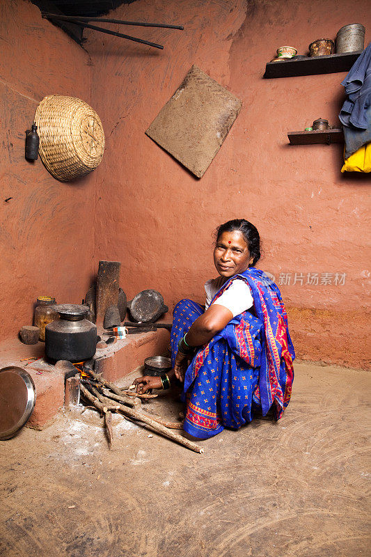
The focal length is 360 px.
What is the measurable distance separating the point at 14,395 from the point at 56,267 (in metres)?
1.72

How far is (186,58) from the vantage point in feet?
11.8

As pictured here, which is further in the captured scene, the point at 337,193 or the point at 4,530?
the point at 337,193

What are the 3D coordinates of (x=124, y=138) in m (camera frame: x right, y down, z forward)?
(-0.65, -1.49, 3.86)

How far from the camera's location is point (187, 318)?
2420 mm

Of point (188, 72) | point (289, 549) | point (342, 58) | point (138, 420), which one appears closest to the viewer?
point (289, 549)

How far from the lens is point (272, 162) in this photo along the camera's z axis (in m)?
3.37

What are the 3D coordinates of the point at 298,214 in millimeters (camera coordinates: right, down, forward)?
(1037, -588, 3316)

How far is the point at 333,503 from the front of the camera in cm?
157

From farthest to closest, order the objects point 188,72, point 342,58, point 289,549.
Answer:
point 188,72 → point 342,58 → point 289,549

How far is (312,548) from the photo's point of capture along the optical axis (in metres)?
1.33

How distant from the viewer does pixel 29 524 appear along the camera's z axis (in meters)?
1.38

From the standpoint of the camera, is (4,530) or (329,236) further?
(329,236)

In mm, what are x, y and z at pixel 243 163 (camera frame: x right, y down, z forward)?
(552, -1100, 3467)

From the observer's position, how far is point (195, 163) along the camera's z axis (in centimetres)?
357

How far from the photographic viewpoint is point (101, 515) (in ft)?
4.73

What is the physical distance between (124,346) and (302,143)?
7.71 feet

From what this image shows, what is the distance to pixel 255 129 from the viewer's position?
340 centimetres

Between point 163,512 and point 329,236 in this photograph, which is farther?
point 329,236

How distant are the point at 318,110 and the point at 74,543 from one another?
3.45 meters

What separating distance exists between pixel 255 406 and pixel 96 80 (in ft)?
11.9

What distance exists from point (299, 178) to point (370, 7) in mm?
1437

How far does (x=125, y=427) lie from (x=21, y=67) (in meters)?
2.86
